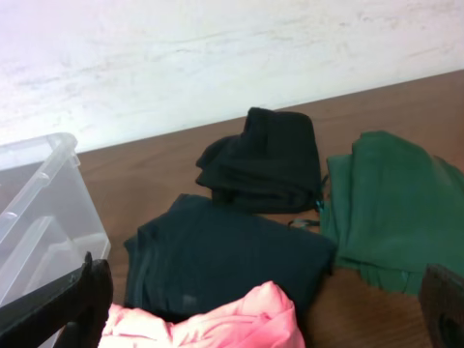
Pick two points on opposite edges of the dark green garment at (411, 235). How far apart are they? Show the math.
True span ≈ 13.8 cm
Opposite edges: (410, 293), (413, 144)
Apparent span = sqrt((413 - 410)^2 + (293 - 144)^2) = 149 px
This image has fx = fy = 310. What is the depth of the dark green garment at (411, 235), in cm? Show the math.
Depth = focal length * true span / apparent span = 310 * 13.8 / 149 = 28.7 cm
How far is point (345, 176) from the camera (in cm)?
31.1
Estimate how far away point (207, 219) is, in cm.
32.4
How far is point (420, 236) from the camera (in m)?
0.253
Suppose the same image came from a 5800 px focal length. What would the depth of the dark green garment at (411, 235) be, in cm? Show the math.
Depth = focal length * true span / apparent span = 5800 * 13.8 / 149 = 537.2 cm
